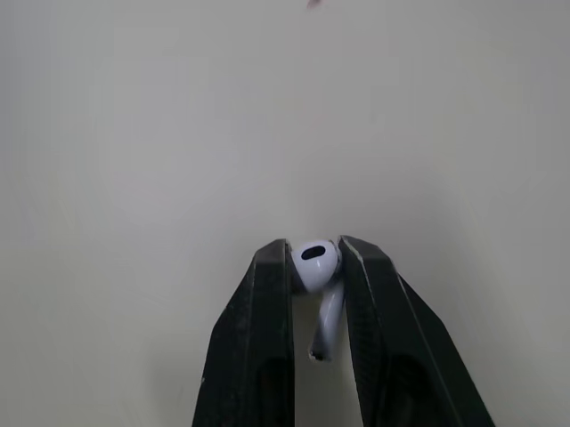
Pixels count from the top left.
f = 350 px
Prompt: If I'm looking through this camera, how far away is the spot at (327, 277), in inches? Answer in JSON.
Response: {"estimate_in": 3.4}

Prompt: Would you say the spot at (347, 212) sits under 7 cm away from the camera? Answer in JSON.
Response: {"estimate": false}

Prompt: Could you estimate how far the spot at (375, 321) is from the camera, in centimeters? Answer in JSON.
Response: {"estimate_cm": 6.6}

